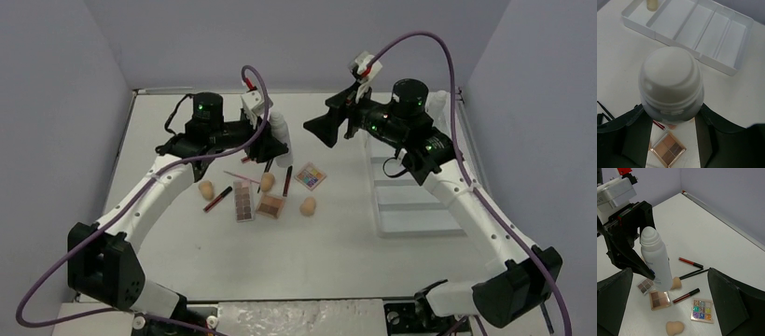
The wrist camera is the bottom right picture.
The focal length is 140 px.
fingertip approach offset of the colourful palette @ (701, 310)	7cm
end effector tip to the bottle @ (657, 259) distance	9cm
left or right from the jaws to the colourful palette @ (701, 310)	Right
